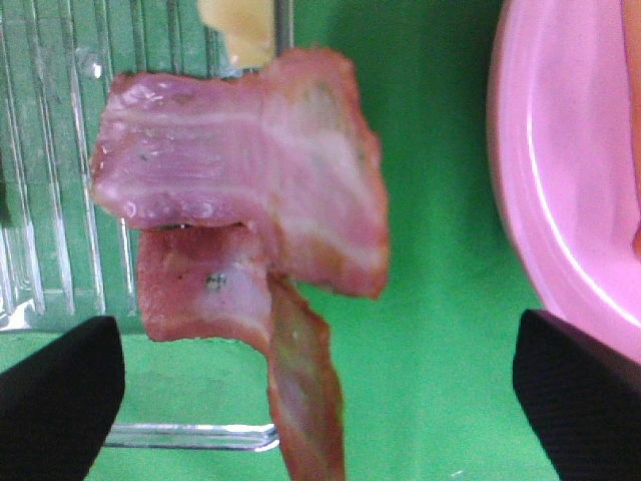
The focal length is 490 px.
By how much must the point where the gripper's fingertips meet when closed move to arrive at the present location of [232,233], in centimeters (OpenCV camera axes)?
(-2.8, -2.7, 4.3)

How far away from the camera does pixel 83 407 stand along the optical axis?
4.01 inches

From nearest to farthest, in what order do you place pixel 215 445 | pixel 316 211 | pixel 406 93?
pixel 316 211
pixel 215 445
pixel 406 93

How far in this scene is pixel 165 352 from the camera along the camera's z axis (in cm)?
18.1

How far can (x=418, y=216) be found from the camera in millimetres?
166

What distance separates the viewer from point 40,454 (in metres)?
0.087

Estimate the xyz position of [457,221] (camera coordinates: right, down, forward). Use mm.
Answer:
(46, 1, 166)

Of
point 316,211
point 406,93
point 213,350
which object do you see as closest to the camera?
point 316,211

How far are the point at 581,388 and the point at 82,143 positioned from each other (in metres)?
0.154

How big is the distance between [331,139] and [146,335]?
13.3 cm

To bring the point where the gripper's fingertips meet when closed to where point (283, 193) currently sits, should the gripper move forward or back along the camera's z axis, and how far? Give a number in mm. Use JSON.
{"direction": "back", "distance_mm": 22}

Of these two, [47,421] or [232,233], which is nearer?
[47,421]

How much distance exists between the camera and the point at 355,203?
75 millimetres

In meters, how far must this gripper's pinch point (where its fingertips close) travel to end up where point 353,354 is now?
0.063

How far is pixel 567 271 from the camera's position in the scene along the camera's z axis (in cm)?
15.9

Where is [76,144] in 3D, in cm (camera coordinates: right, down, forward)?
(-7.9, -2.4, 16.2)

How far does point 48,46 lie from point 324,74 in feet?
0.391

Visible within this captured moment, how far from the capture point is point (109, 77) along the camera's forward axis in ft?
0.513

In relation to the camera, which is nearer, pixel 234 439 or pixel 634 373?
pixel 634 373

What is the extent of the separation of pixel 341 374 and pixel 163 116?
0.108 m

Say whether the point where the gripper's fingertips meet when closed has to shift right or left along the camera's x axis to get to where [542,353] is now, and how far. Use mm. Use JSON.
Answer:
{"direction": "right", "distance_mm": 49}

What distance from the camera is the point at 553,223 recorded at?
0.523 feet

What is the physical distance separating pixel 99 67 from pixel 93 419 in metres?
0.105

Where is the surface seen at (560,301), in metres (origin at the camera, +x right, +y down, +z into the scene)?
(0.068, 0.023, 0.141)

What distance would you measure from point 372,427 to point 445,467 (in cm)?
3.3

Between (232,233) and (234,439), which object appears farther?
(232,233)

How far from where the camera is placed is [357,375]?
0.596 ft
